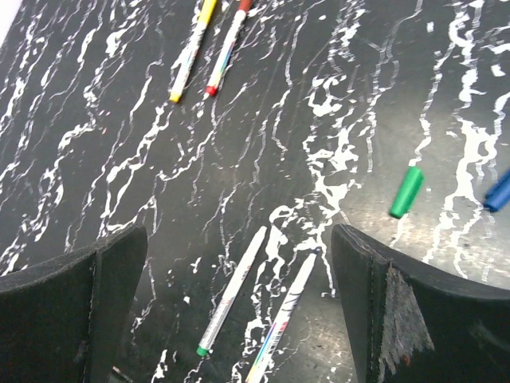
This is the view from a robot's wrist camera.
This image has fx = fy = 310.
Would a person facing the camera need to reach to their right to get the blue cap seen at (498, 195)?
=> no
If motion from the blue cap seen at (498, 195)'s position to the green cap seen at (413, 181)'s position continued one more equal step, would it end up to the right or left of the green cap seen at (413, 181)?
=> left
